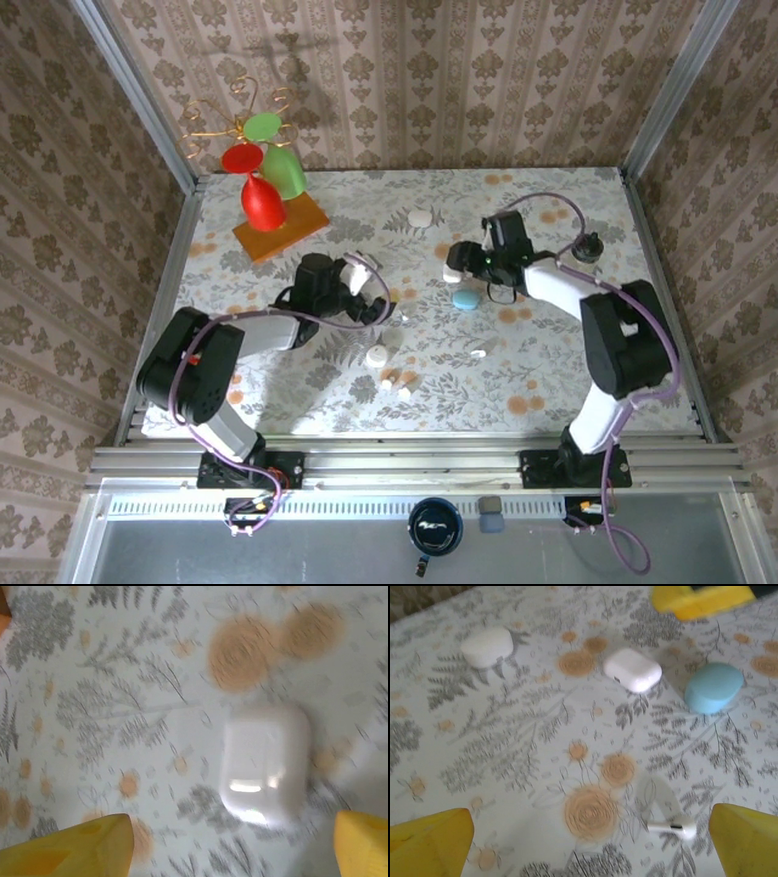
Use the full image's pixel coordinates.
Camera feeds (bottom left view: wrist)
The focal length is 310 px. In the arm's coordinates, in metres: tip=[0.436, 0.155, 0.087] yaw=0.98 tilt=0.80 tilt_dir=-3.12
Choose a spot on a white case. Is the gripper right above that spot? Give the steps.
White case: at (264, 762)
Where the gripper would land: (293, 807)
Gap right in the image ≈ -0.010 m
Gap up in the image ≈ 0.021 m
Image right, in the arm's axes = (cos(yaw), sin(yaw)) = (cos(0.98), sin(0.98)) = (0.557, 0.830)
Image up, in the arm's axes = (-sin(yaw), cos(yaw)) = (-0.830, 0.557)
Move = gap right × image right + gap up × image up = -0.010 × (0.557, 0.830) + 0.021 × (-0.830, 0.557) = (-0.023, 0.003) m
Target = tip + move = (0.436, 0.155) + (-0.023, 0.003) = (0.413, 0.158) m
Distance to move = √((-0.023)² + 0.003²) = 0.023 m
Lined up (within 0.02 m)? 0.023 ≥ 0.02, so no
